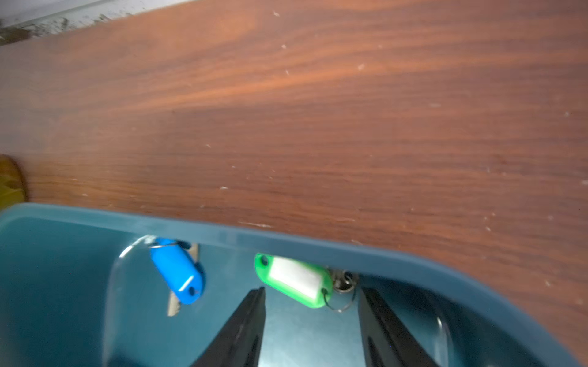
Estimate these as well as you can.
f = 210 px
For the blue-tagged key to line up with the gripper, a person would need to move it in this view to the right.
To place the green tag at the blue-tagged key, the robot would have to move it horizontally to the left in the image.
